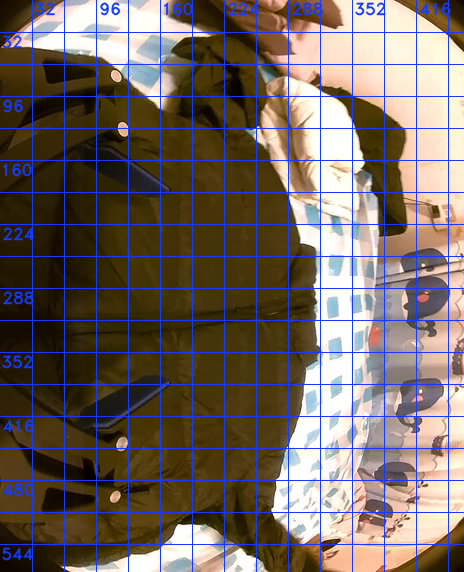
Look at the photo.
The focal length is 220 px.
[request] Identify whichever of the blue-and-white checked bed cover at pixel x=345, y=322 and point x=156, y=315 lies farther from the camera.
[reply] blue-and-white checked bed cover at pixel x=345, y=322
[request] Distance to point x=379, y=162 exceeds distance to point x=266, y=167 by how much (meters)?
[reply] 0.216
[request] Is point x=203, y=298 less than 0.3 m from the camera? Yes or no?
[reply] Yes
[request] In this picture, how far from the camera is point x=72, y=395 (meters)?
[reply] 0.103
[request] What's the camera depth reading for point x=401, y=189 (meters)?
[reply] 0.639
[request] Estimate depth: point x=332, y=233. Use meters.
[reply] 0.516
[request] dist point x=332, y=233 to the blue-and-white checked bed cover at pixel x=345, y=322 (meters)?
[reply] 0.243
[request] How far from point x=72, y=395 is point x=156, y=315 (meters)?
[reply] 0.094
